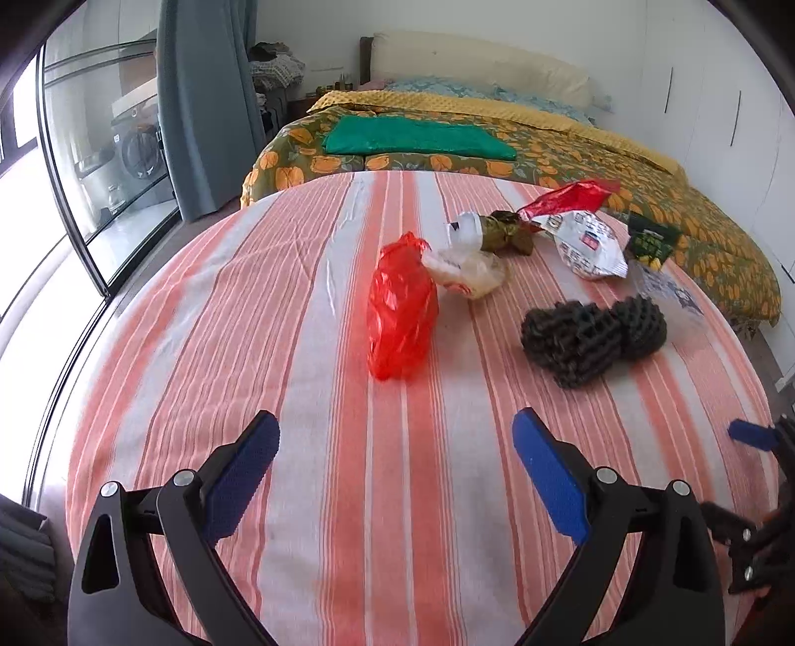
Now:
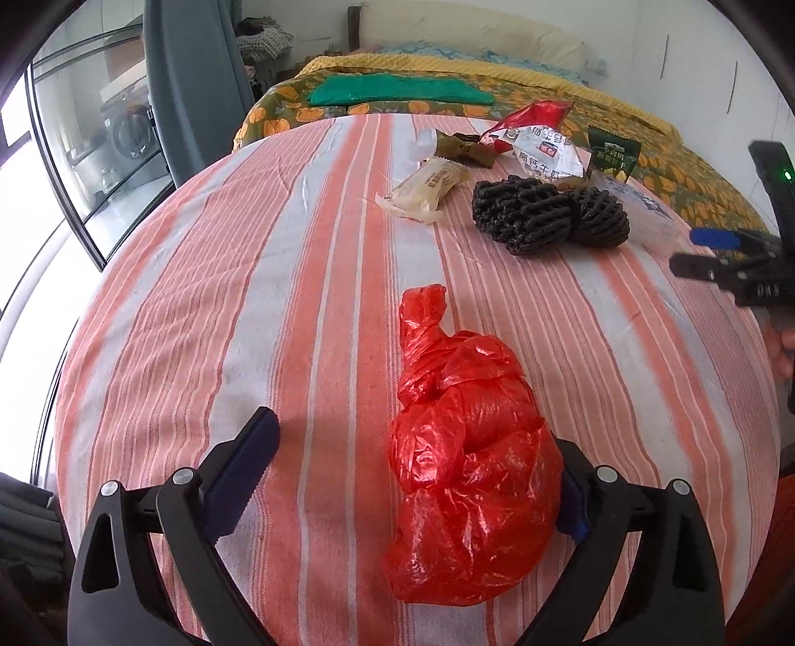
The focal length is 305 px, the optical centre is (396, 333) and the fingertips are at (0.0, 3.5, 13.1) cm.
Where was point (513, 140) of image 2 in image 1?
[555, 229]
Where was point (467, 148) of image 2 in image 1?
[510, 238]
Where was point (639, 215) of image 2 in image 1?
[673, 313]
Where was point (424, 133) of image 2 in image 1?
[466, 220]
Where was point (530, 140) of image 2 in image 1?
[573, 230]
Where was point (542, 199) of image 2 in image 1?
[599, 333]
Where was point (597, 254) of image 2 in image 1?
[634, 367]
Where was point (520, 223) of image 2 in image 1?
[576, 364]
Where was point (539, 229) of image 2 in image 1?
[594, 367]
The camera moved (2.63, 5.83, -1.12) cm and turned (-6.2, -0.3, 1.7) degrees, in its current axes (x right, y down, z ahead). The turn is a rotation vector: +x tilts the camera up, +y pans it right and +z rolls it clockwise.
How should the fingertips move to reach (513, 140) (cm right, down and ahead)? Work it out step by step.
Match in image 1: (555, 229)
Lens distortion: large, but it has little effect on this depth
Corrected for the turn = (555, 229) rotated by (6.2, 0.3, -1.7) degrees = (561, 185)
Disparity in x = 561 - 513 = 48 px
Pixels from centre = 561 - 396 = 165 px
Depth = (focal length * move right - pixels from centre * move ahead) / disparity = (305 * 2.63 - 165 * (-1.12)) / 48 = (802.15 - (-184.8)) / 48 = 986.95 / 48 = 20.6 cm
Right of the camera: about 9.8 cm
Down from the camera: about -16.3 cm
Offset = (right, down, depth) - fingertips = (9.8, -16.3, 20.6) - (0.0, 3.5, 13.1) = (9.8, -19.8, 7.5) cm
Between the fingers? no
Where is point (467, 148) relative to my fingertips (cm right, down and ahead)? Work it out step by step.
Match in image 1: (510, 238)
Lens distortion: too large to triangulate
Estimated depth: about 23.9 cm
Right of the camera: about 6.5 cm
Down from the camera: about -17.1 cm
Offset = (right, down, depth) - fingertips = (6.5, -17.1, 23.9) - (0.0, 3.5, 13.1) = (6.5, -20.6, 10.8) cm
Between the fingers? no
